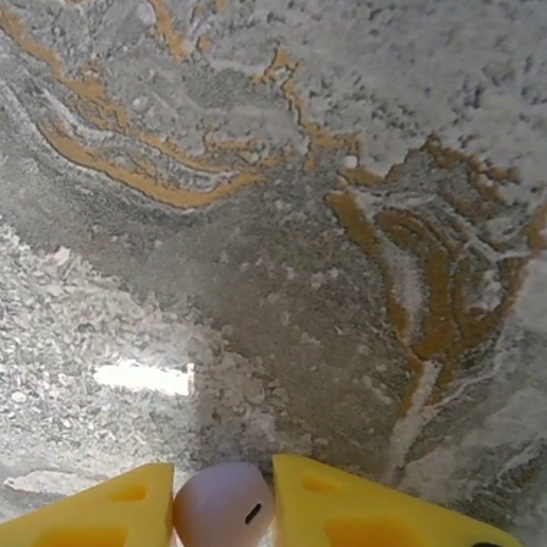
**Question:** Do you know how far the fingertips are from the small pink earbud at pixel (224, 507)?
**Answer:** 0.007 m.

